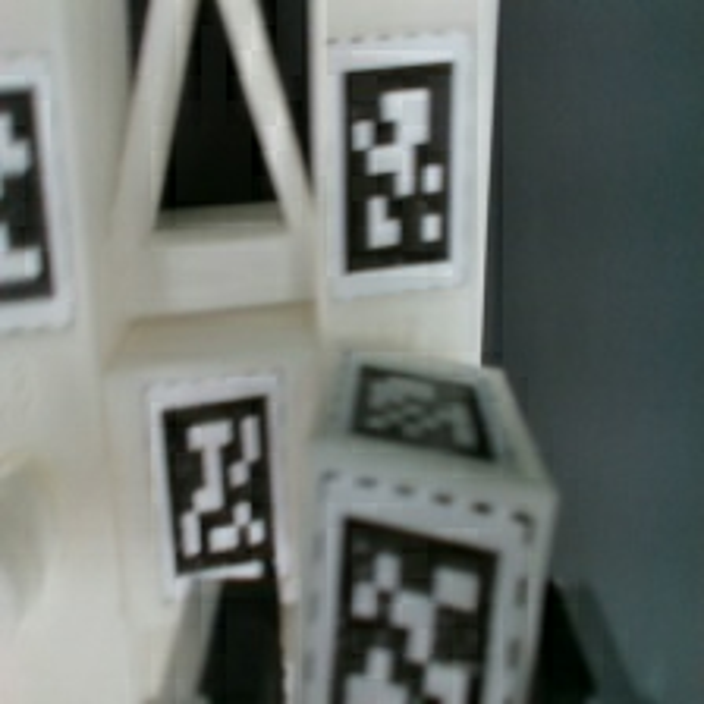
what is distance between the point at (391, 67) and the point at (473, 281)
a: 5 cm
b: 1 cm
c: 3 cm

c

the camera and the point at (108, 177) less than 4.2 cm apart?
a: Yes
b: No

b

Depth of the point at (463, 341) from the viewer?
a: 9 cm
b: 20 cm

a

